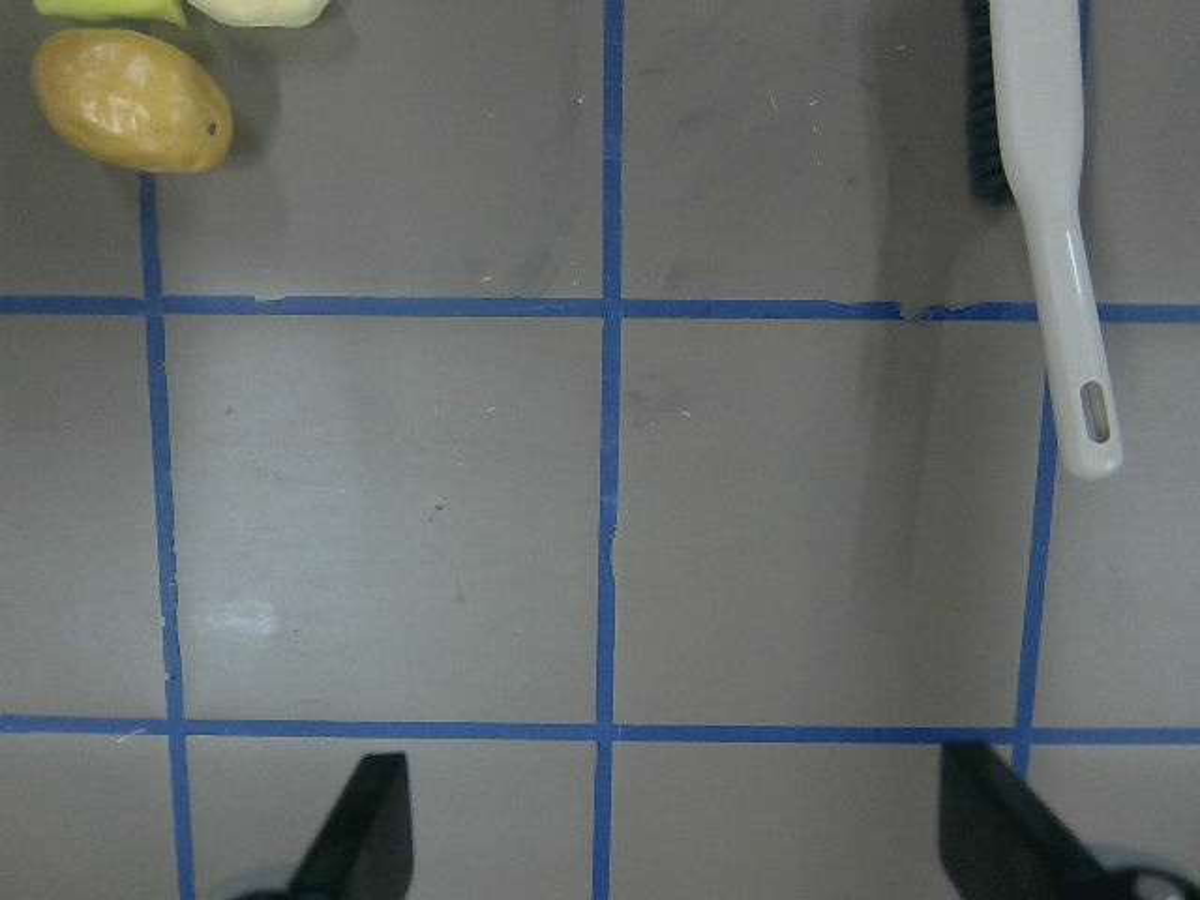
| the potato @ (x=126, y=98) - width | 60 millimetres. |
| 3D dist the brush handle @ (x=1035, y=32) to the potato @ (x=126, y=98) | 413 millimetres. |
